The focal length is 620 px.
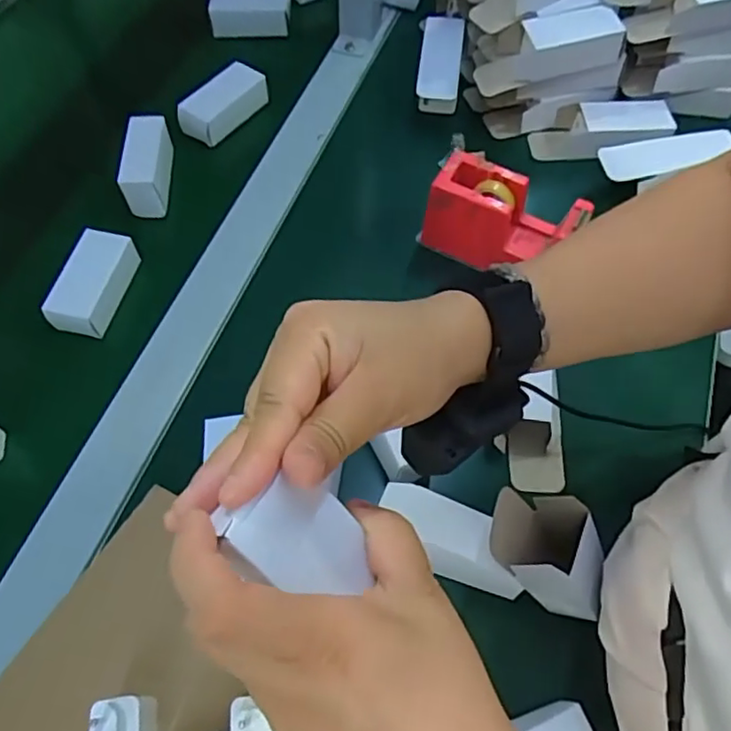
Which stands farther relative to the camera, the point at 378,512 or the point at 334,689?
the point at 378,512

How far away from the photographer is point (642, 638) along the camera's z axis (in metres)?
0.320

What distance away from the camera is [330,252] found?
0.731 metres

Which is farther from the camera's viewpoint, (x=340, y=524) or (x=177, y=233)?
(x=177, y=233)

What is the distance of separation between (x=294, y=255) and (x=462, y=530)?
1.396 ft

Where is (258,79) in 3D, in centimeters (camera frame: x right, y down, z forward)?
(-11.2, -29.9, 64.4)

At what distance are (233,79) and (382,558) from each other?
57.2cm

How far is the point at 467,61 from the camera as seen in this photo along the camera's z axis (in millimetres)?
703

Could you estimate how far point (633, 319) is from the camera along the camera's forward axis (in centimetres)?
31.3

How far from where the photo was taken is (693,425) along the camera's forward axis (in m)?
0.483

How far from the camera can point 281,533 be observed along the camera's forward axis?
20.8 cm

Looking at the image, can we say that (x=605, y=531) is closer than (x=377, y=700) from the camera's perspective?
No

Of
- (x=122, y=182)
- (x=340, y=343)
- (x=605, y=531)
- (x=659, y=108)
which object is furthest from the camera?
(x=659, y=108)

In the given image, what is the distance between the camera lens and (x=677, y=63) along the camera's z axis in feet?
2.006

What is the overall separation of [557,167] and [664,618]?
1.520ft

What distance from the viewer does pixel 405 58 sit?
2.533 ft

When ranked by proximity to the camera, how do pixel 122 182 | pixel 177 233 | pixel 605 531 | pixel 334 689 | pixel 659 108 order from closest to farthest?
pixel 334 689, pixel 605 531, pixel 122 182, pixel 659 108, pixel 177 233

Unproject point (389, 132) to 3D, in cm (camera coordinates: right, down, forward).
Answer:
(3.3, -31.9, 84.6)

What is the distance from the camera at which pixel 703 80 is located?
627mm

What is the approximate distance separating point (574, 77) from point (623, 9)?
0.235ft

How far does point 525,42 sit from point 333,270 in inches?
12.24

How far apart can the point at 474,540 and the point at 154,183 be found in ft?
1.386

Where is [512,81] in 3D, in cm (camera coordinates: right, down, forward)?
(14.1, -27.1, 59.2)
